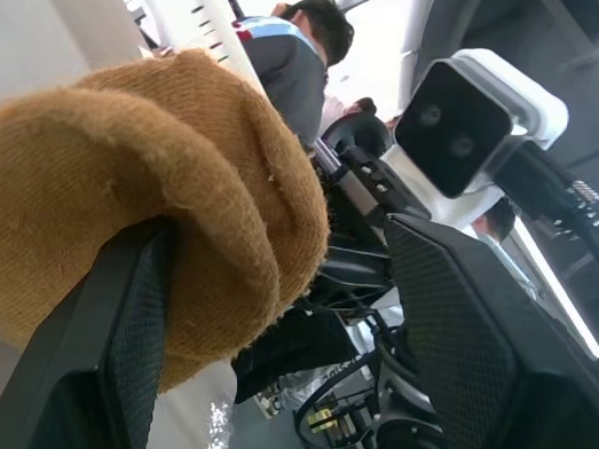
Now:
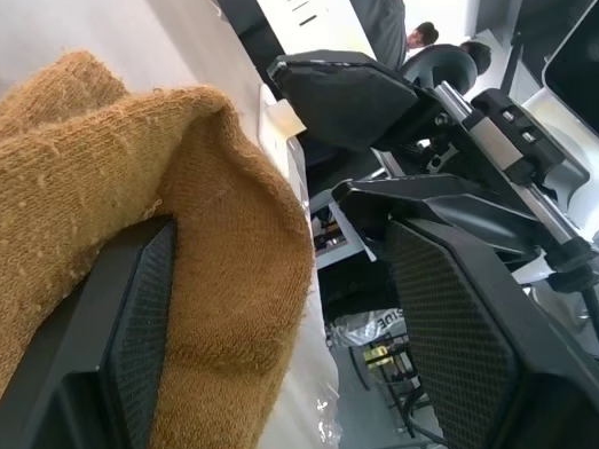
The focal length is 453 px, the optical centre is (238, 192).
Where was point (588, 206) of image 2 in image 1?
hidden
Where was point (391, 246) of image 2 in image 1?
on the gripper
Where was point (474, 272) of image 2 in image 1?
on the gripper
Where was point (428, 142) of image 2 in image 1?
hidden
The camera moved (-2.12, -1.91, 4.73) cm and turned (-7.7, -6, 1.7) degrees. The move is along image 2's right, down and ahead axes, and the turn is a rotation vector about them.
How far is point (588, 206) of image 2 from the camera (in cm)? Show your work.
Match in image 1: hidden, so can't triangulate
Depth by eye: about 16.3 cm
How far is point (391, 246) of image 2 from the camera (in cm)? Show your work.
Match in image 1: it moves with the camera, so can't triangulate
Depth by eye: about 9.9 cm
